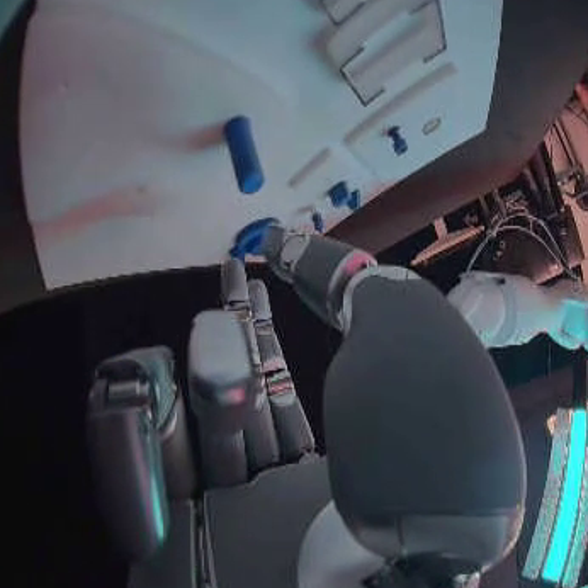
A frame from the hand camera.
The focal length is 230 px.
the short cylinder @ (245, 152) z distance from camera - 126 mm
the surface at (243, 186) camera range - 126 mm
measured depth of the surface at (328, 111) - 161 mm
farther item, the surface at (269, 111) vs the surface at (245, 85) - the surface at (269, 111)
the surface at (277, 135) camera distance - 169 mm
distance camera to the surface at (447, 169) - 319 mm
